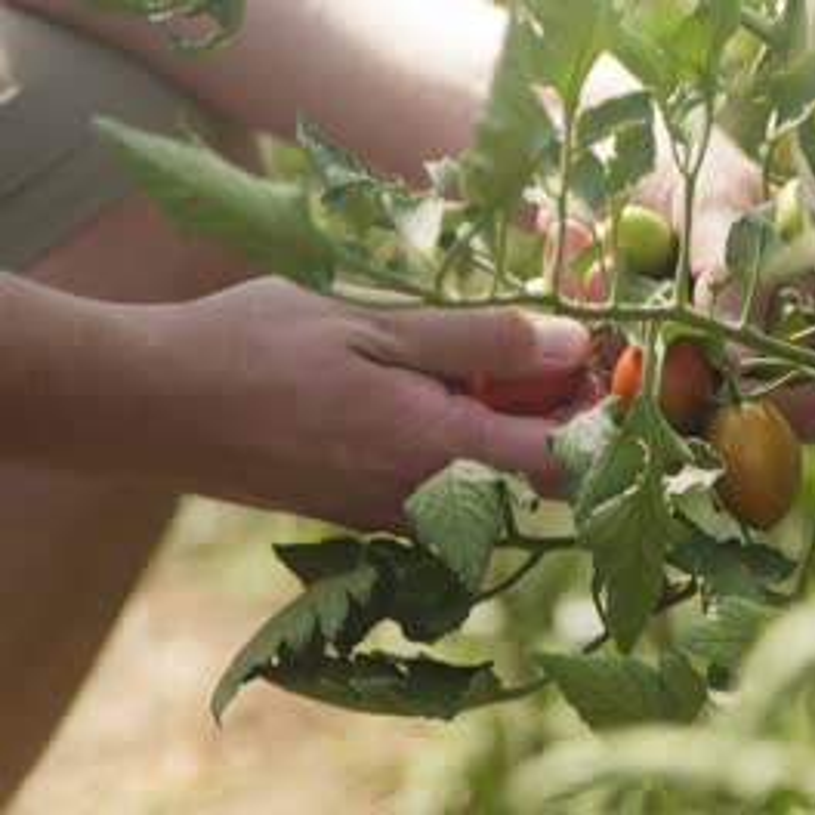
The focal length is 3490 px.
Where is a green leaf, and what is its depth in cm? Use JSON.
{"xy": [393, 683], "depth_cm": 129.2}
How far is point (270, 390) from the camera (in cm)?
146.4
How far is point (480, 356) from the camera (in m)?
1.426
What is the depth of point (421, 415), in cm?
144.0
